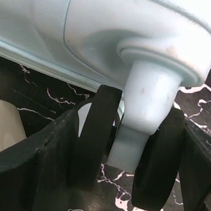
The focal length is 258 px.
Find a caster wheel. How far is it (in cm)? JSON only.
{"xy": [153, 170], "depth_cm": 11.4}
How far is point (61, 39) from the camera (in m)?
0.12
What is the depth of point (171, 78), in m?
0.11
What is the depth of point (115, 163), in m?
0.13
